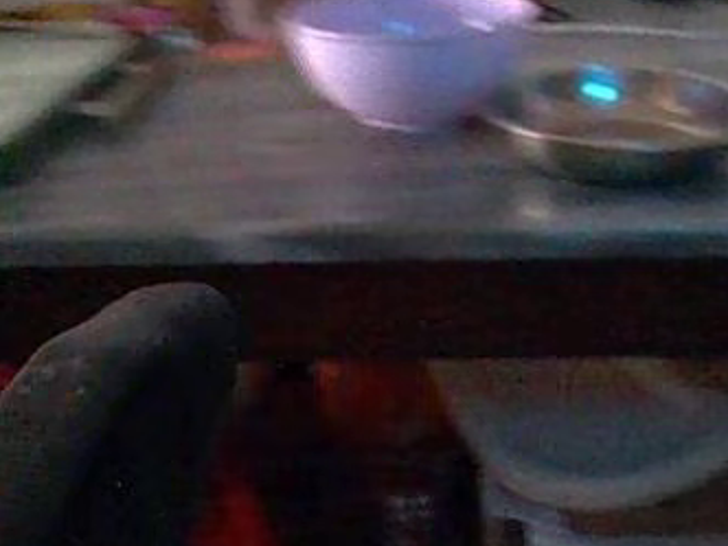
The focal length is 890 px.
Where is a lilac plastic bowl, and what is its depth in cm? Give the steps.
Location: (404, 55)
Endpoints: (292, 58), (518, 58)
Apparent size = 518 - 292 = 226 px
Actual size: about 12.5 cm
Distance from the camera = focal length * actual size / apparent size = 890 * 12.5 / 226 = 49.2 cm
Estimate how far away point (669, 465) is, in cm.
85.1
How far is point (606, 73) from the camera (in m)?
0.517
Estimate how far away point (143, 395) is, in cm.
7.5
